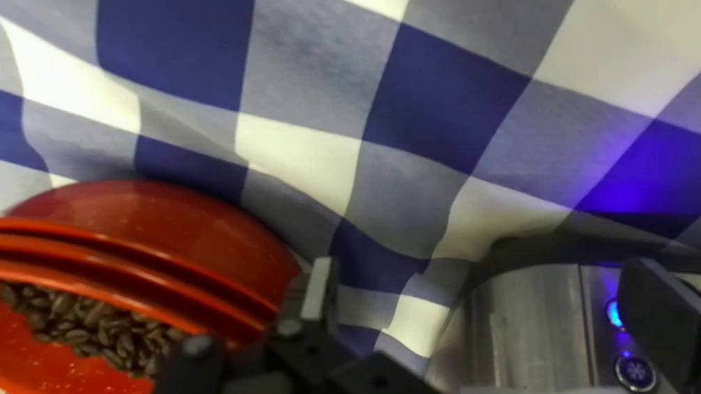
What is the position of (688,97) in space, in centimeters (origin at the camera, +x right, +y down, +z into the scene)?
(9.7, -2.9, 14.2)

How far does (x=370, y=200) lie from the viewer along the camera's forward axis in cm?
19.5

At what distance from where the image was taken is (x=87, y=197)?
0.578 feet

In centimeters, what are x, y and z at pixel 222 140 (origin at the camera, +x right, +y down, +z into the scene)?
(-4.5, -2.0, 18.7)

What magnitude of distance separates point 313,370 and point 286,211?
114mm

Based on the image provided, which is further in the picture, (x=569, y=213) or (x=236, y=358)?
(x=569, y=213)

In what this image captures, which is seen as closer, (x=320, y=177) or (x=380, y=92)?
(x=380, y=92)

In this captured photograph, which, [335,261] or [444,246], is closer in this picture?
[335,261]

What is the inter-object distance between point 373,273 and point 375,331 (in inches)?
2.09

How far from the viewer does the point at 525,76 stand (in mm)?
148

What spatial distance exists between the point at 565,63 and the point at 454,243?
0.087 m

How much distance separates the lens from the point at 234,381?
0.107 m

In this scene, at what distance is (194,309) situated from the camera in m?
0.157

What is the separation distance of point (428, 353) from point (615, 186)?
0.478 ft

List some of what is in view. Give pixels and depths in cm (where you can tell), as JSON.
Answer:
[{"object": "blue-lit button", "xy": [612, 314], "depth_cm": 15.8}, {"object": "snowflake-marked button", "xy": [636, 372]}]

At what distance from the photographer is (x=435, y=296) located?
23.5cm

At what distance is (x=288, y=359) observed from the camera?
0.347 feet

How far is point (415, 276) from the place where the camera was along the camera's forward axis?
22.6cm
